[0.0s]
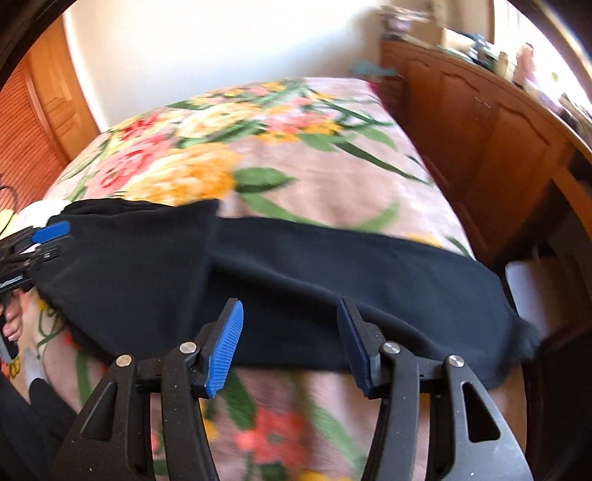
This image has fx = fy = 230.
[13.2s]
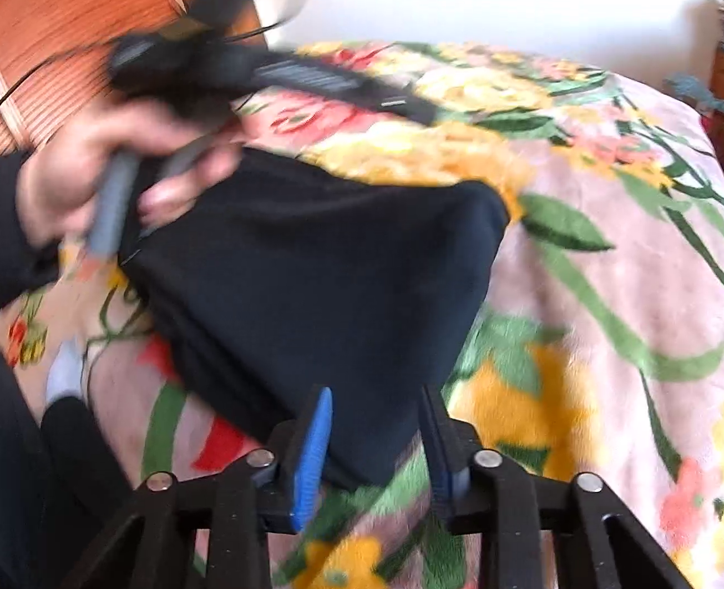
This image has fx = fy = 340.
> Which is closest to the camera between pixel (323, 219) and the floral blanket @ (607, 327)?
The floral blanket @ (607, 327).
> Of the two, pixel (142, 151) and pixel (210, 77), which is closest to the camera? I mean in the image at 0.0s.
Pixel (142, 151).
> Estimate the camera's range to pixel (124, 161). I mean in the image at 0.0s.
Around 573 millimetres.
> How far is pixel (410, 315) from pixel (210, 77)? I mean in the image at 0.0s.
Around 1866 millimetres.
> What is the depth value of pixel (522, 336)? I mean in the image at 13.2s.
Around 263 millimetres.
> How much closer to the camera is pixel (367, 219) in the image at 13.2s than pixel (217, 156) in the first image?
165 millimetres.
